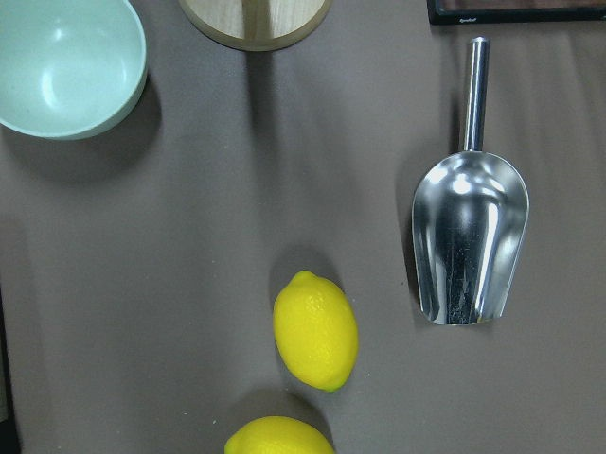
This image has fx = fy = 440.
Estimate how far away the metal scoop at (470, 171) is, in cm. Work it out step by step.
Real size ≈ 23.4 cm
Edges: (470, 42), (470, 323)
Size in the image = 323 - 42 = 281 px
Depth = focal length * real size / size in the image = 440 * 23.4 / 281 = 36.6 cm
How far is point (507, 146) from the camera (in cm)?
40.7
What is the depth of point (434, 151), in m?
0.401
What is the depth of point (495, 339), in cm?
38.5
